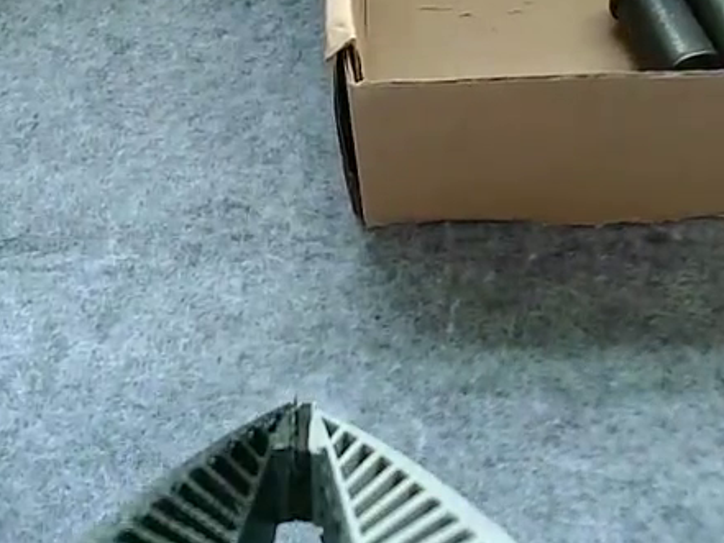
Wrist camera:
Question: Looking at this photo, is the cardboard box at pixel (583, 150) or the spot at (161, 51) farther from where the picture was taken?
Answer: spot at (161, 51)

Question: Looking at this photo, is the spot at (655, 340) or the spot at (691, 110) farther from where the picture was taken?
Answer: spot at (655, 340)

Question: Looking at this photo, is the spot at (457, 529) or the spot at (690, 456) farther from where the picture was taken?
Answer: spot at (690, 456)

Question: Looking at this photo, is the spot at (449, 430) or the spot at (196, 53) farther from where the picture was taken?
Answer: spot at (196, 53)

